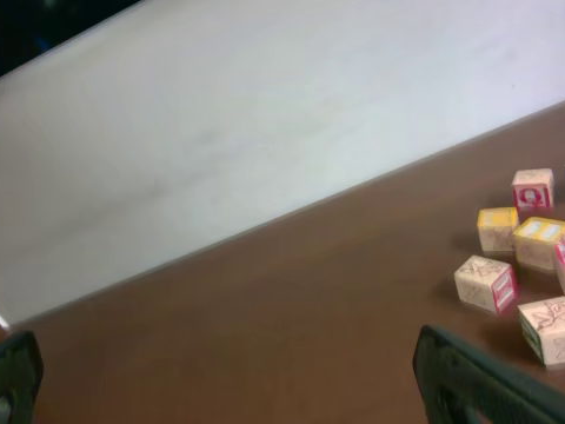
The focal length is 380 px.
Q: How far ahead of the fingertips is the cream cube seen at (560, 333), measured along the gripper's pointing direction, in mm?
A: Approximately 114 mm.
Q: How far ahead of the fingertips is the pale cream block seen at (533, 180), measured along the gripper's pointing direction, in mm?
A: Approximately 292 mm.
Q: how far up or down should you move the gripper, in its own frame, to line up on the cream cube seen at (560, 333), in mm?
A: Down: 104 mm.
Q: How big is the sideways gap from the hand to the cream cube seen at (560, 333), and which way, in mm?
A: Right: 213 mm.
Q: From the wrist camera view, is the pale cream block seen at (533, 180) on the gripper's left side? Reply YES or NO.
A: NO.
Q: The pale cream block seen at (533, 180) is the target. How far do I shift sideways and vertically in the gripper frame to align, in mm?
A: Right: 310 mm / down: 68 mm.
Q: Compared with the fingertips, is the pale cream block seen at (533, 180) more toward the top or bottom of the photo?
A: Top.
